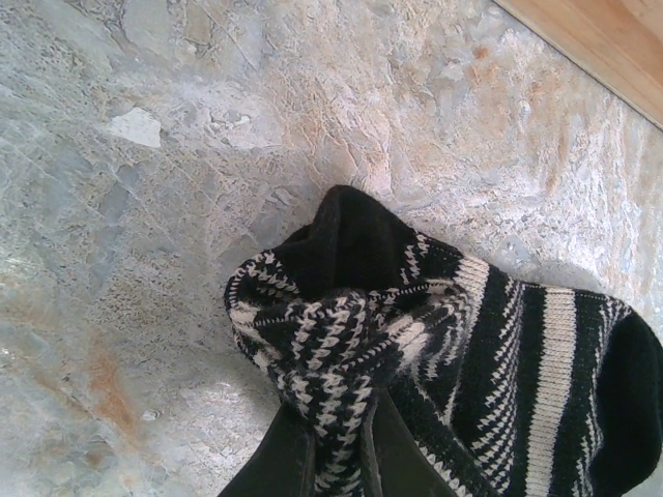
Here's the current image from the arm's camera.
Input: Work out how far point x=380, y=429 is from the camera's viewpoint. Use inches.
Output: 2.6 inches.
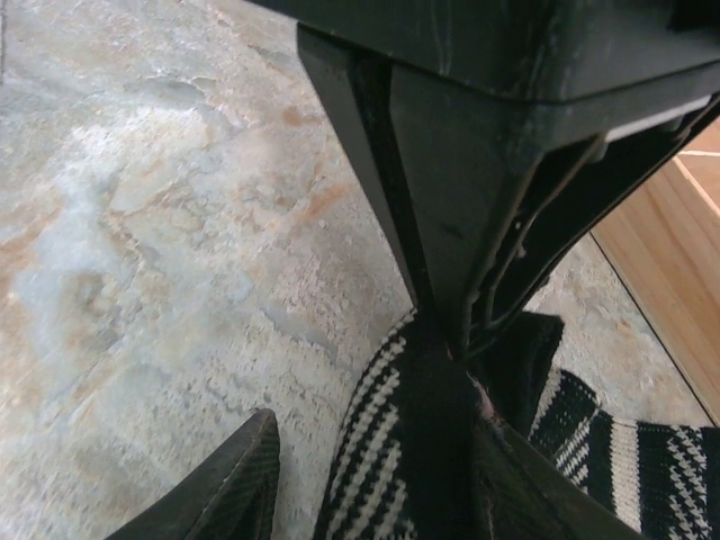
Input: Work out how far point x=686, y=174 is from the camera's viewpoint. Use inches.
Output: 7.3 inches.
